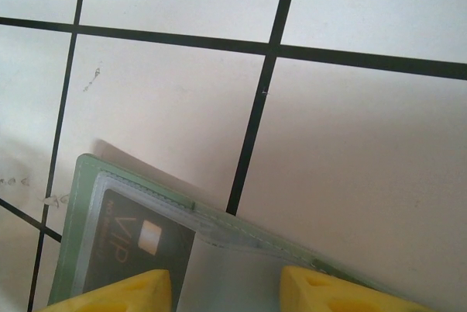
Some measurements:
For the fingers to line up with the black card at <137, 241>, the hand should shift 3.3 centimeters to the left.
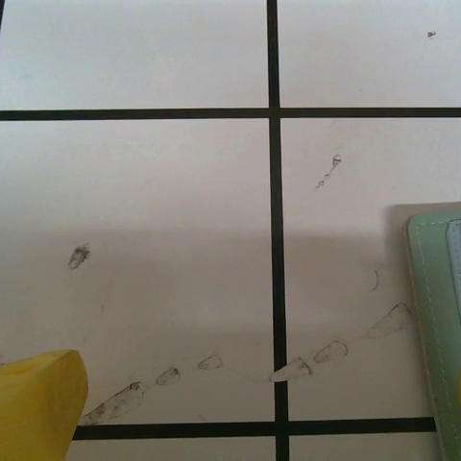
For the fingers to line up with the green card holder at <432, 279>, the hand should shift 5.0 centimeters to the right.
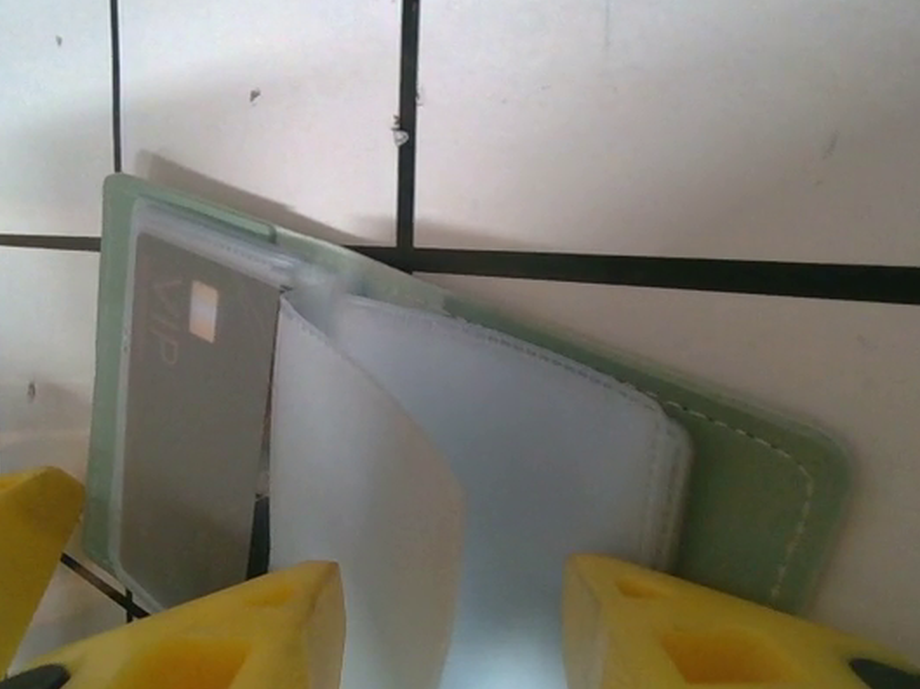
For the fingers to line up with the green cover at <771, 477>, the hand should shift 3.8 centimeters to the right.
